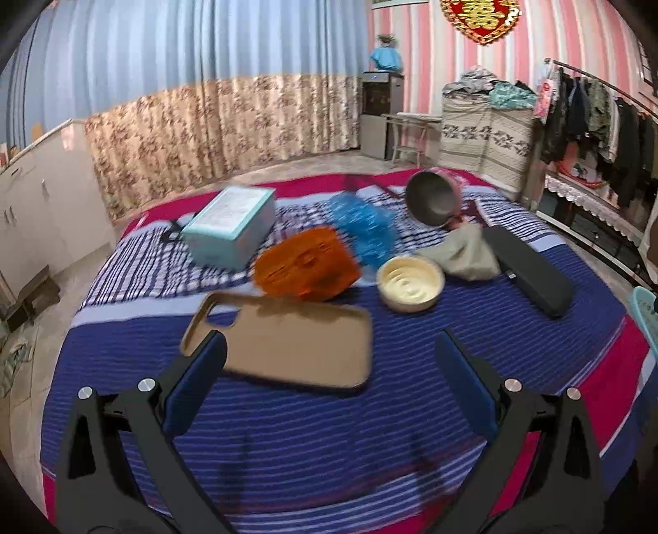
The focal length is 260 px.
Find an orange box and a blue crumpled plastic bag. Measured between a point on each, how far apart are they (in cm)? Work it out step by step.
Orange box: at (306, 265), depth ≈ 20.4 cm
Blue crumpled plastic bag: at (364, 229), depth ≈ 25.6 cm
Offset across the image ≈ 6.4 cm
Depth offset = 25.6 - 20.4 = 5.2 cm
Straight-line distance = √(offset across the image² + depth offset²) = √(6.4² + 5.2²) = 8.2 cm
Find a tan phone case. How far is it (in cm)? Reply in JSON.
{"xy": [284, 345], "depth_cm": 18.8}
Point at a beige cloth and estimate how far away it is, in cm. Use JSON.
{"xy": [462, 253], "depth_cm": 24.5}
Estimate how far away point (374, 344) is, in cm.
18.8
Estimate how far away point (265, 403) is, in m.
0.149
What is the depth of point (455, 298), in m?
0.224
